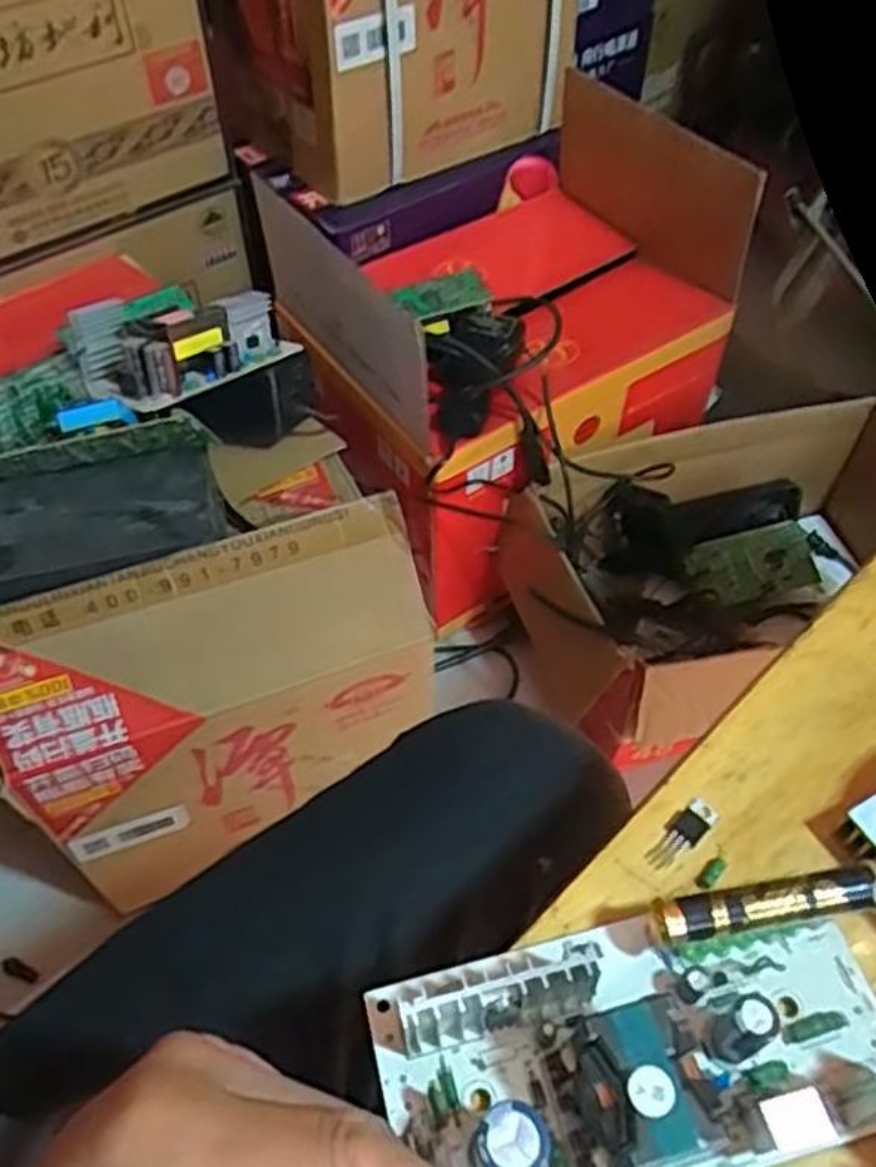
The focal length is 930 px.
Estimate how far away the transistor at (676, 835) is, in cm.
31.0
